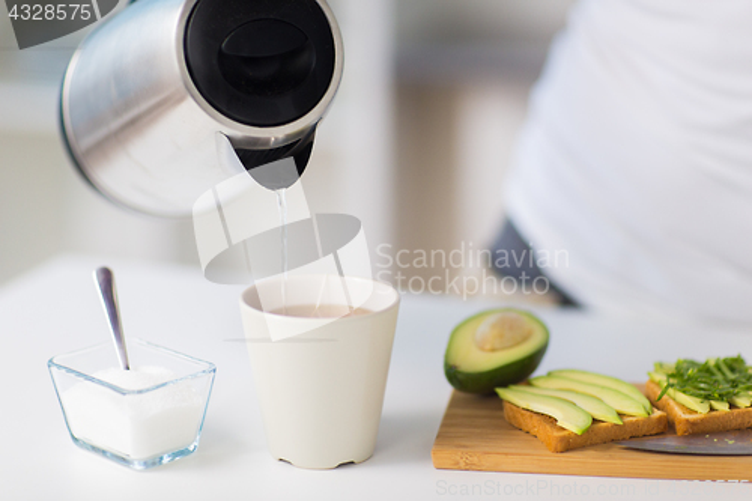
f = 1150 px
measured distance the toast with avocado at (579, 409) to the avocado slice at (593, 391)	34 millimetres
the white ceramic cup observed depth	616 millimetres
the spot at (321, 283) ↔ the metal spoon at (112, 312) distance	123 millimetres
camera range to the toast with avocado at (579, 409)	646 millimetres
